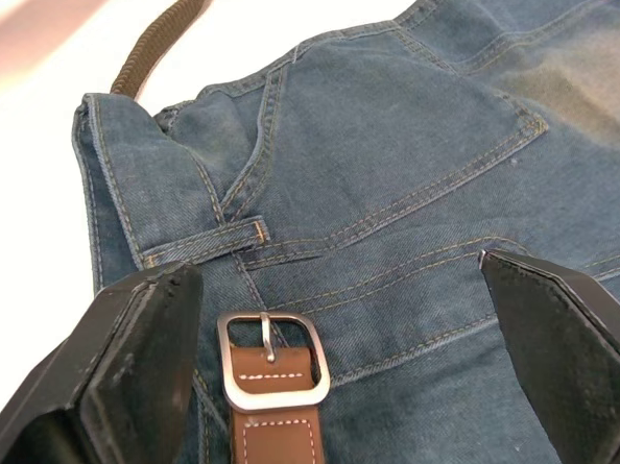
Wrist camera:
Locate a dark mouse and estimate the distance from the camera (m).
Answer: no dark mouse visible
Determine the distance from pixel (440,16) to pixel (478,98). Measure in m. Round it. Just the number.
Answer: 0.07
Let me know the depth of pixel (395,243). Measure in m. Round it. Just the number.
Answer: 0.17
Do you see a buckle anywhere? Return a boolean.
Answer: true
